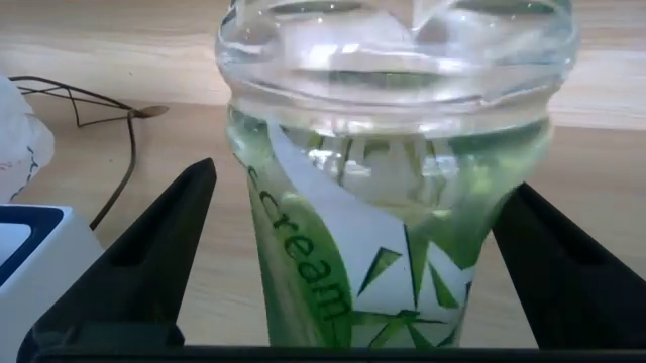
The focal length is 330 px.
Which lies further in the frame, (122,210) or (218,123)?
(218,123)

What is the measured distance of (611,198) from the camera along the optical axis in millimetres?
266

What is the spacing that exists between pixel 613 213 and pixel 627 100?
187mm

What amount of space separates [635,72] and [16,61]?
0.899 m

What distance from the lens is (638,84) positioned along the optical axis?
1.127ft

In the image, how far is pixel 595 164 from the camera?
11.94 inches

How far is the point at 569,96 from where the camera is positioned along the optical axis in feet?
1.196

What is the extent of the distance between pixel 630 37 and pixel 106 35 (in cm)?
66.0

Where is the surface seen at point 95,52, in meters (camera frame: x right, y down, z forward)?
(-0.358, -0.208, 0.521)

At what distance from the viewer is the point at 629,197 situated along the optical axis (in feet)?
0.872

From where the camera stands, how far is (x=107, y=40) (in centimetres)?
50.1

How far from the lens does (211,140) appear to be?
391mm

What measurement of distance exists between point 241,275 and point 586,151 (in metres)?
0.346

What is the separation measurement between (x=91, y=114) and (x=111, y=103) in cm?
4.6

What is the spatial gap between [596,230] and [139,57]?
592mm

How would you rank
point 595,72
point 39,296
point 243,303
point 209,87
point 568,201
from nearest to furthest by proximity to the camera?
1. point 39,296
2. point 243,303
3. point 568,201
4. point 595,72
5. point 209,87

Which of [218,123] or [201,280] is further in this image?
[218,123]

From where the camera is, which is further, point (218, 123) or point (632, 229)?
point (218, 123)

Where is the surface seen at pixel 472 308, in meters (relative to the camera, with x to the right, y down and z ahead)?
(0.090, 0.074, 0.194)

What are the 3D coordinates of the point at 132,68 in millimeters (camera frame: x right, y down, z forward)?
(-296, -182, 517)

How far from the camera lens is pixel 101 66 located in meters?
0.532

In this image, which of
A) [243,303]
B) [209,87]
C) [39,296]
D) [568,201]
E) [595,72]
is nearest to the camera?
[39,296]

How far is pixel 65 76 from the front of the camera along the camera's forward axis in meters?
0.561
